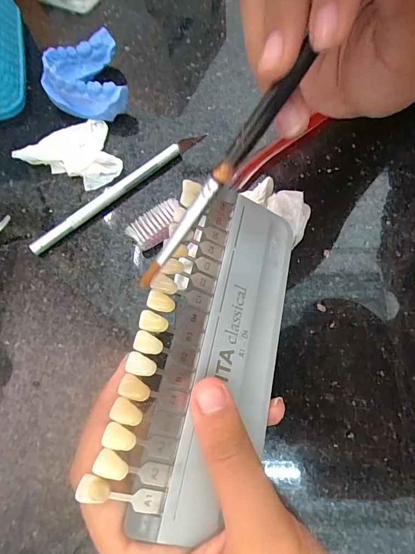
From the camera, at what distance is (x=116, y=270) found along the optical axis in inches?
8.86

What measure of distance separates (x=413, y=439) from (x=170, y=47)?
322 millimetres

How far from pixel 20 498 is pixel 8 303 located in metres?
0.104

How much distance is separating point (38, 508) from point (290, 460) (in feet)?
0.410

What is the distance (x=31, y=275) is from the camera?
227 mm

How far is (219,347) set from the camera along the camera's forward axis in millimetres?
158

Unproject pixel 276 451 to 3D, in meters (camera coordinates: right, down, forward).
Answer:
(0.035, 0.087, 0.184)

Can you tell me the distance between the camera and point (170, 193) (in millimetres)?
242

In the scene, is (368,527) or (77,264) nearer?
(368,527)

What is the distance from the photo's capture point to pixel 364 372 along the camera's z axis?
0.195m

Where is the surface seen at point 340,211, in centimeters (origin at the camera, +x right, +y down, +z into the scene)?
(8.6, -4.2, 23.0)

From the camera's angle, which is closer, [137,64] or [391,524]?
[391,524]

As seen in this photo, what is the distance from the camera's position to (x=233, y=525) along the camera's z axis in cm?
12.0

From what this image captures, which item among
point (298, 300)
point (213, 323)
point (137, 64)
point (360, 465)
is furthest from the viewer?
point (137, 64)

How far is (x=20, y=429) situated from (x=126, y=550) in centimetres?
10.3

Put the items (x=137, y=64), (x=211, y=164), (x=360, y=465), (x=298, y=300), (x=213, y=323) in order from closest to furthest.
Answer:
(x=213, y=323)
(x=360, y=465)
(x=298, y=300)
(x=211, y=164)
(x=137, y=64)

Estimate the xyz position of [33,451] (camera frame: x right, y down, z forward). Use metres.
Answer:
(-0.089, 0.089, 0.192)

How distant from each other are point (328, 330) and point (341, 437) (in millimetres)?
54

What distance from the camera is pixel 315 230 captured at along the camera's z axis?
22.7 cm

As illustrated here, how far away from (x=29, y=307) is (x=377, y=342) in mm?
202

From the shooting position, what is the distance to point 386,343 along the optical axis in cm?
20.0

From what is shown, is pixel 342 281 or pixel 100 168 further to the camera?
pixel 100 168

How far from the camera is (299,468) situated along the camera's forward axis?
182 millimetres
